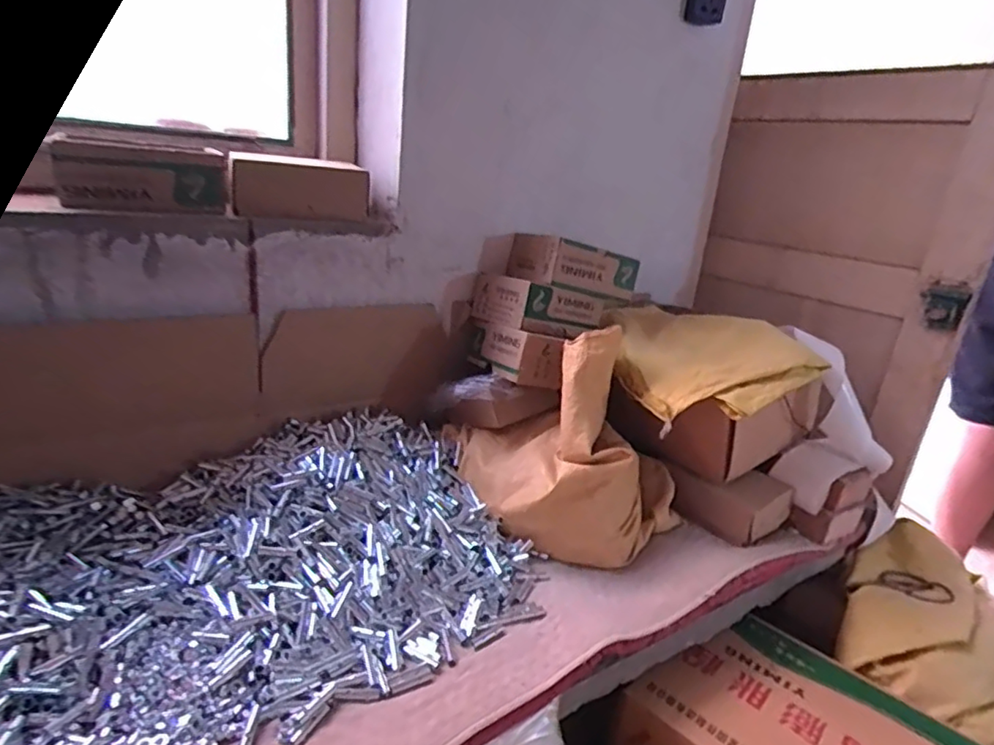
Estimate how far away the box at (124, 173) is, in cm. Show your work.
Edges: (52, 170), (226, 179)
Physical size ~ 20.0 cm
Apparent size = sqrt((226 - 52)**2 + (179 - 170)**2) = 174 px
Focal length ~ 580 px
Depth = focal length * physical size / apparent size = 580 * 20.0 / 174 = 66.7 cm
